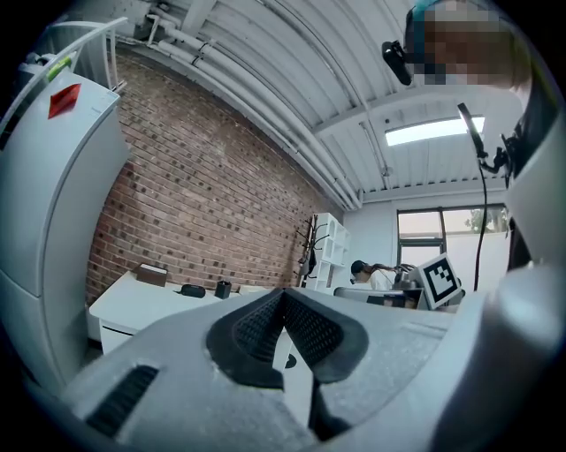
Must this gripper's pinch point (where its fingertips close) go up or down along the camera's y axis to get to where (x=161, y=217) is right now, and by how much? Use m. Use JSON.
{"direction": "up", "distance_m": 0.089}

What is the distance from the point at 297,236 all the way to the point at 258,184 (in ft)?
2.829

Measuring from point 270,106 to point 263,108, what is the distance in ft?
0.354

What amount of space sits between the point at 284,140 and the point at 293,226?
1.101 m

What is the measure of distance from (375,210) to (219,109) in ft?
10.273

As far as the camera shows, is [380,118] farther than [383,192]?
No

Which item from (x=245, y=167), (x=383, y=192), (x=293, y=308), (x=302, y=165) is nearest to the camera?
(x=293, y=308)

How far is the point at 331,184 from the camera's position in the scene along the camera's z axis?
222.4 centimetres

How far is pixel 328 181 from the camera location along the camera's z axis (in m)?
2.163

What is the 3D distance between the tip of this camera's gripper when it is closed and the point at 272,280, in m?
1.500

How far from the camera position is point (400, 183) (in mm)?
2097

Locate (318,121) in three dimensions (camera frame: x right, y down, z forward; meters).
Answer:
(0.486, -1.362, 1.509)

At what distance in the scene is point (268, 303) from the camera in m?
0.085

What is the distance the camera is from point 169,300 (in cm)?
55.5

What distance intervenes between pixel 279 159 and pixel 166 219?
1420 mm

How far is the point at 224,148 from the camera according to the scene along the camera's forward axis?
1.130 metres

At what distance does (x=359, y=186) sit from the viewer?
2598mm

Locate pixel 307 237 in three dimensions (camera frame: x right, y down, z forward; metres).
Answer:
(0.369, 0.231, 1.965)

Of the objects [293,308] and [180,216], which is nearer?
[293,308]

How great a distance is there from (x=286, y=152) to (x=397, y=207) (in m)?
2.442

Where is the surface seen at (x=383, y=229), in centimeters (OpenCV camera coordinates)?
(199.8, 13.1, 228.4)

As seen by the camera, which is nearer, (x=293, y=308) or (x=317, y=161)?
(x=293, y=308)

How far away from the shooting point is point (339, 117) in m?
1.303

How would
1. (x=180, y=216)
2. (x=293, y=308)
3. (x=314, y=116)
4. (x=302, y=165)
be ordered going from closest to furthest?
(x=293, y=308) → (x=180, y=216) → (x=314, y=116) → (x=302, y=165)

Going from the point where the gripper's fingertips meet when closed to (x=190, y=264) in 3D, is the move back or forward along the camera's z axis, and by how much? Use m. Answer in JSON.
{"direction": "forward", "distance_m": 0.800}

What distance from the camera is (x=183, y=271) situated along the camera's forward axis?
86.6cm

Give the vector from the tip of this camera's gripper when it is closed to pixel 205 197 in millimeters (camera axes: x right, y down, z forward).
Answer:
(-652, -265, 911)
